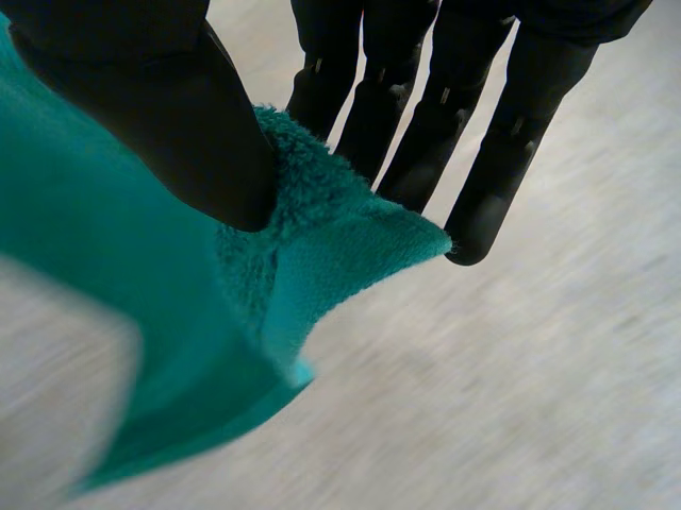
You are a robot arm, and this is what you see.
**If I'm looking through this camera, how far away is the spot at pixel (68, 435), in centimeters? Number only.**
50.2

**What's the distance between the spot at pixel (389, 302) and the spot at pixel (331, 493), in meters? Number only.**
0.237

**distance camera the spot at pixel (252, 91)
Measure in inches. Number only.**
24.7

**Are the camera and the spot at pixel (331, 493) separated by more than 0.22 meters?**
Yes

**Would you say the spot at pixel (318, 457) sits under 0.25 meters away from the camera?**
No

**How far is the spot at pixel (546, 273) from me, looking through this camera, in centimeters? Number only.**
56.7

